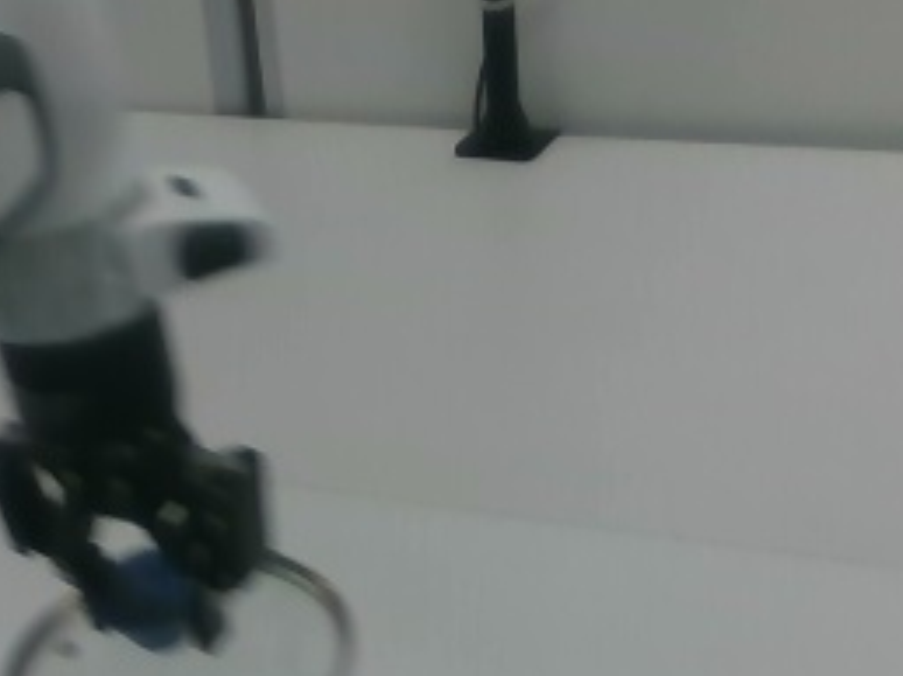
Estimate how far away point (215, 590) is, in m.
0.951
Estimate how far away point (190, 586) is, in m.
0.946
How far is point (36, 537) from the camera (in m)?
0.981
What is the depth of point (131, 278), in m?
0.856
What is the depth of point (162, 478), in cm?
91.6
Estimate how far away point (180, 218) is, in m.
0.857
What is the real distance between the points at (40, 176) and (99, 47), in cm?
6.3
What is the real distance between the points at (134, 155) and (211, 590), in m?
0.201
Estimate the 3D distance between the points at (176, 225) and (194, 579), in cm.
16.6
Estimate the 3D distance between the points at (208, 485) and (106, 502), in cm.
6.0
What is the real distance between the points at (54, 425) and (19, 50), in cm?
16.9
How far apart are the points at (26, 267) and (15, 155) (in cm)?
7.1
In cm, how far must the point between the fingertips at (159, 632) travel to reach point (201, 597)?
4.6
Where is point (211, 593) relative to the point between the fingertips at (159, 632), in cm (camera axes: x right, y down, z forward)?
2.4, -1.8, -4.3
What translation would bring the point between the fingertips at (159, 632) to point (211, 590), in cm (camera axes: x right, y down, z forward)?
2.4, -2.0, -4.5
